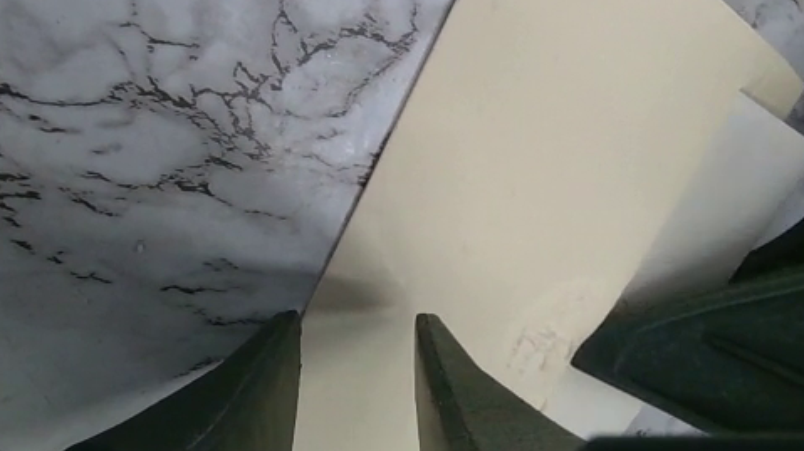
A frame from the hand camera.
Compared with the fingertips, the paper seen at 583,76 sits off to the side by 2.2 inches right.
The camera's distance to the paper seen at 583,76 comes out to 6.4 inches.
